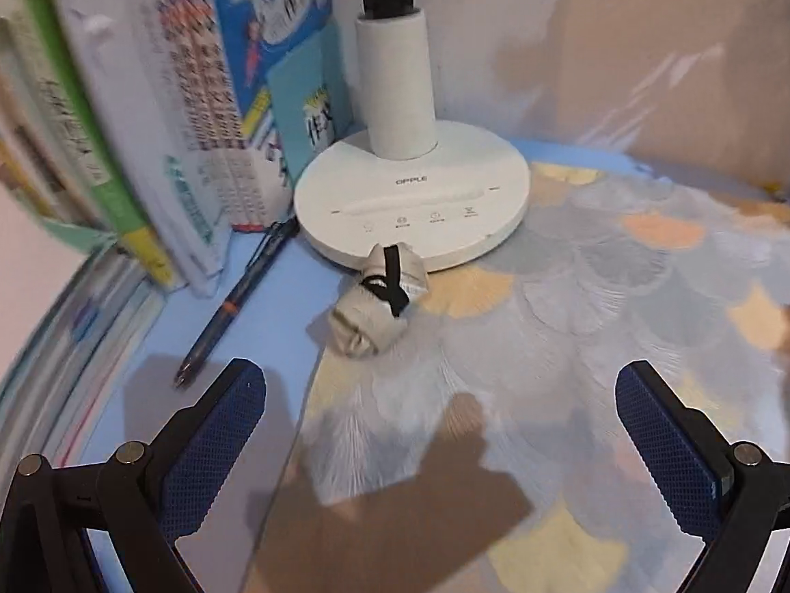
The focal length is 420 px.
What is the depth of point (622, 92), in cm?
28.8
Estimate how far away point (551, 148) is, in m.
0.326
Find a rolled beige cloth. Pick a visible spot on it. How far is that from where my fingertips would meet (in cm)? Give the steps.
Where the fingertips would meet: pixel (436, 351), depth ≈ 13.1 cm
Rolled beige cloth: pixel (374, 309), depth ≈ 18.5 cm
Forward = object depth − fingertip depth = 18.5 − 13.1 = 5.4 cm
Right of the fingertips ≈ -2.8 cm
Down from the fingertips ≈ -0.5 cm
Distance = √(forward² + right² + down²) = √(5.4² + (-2.8)² + (-0.5)²) = 6.1 cm
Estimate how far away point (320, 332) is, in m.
0.206
